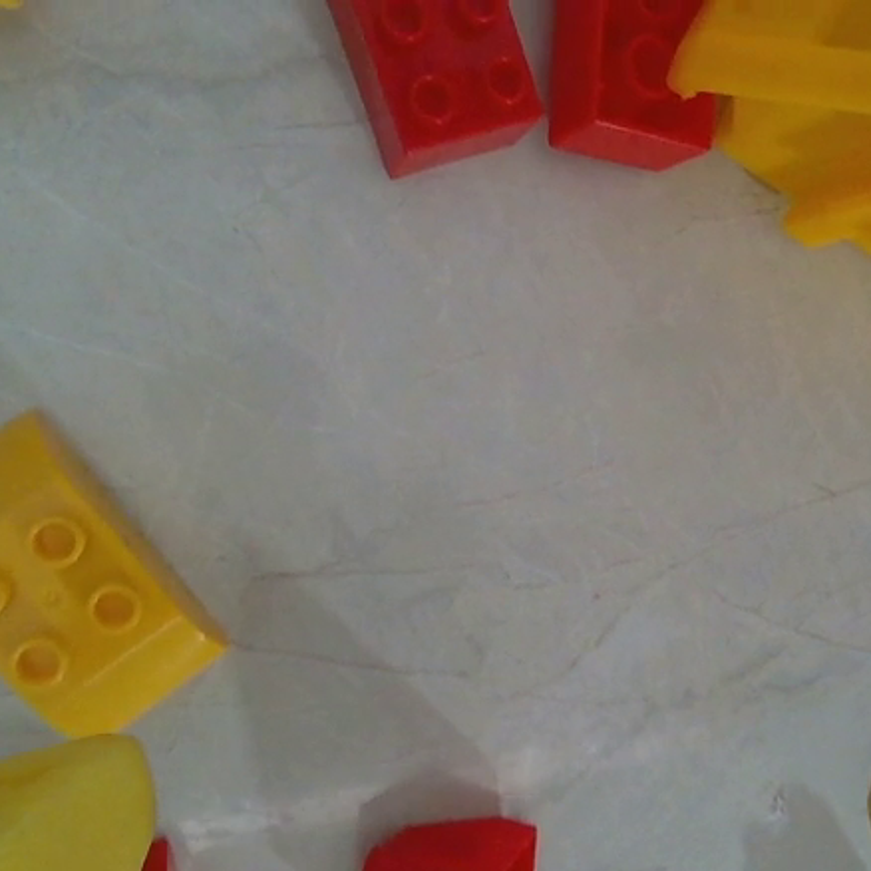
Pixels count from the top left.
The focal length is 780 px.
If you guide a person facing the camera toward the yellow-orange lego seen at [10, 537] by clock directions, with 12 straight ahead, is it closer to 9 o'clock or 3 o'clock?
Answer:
3 o'clock
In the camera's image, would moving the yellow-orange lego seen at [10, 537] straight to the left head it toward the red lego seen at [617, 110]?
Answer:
no
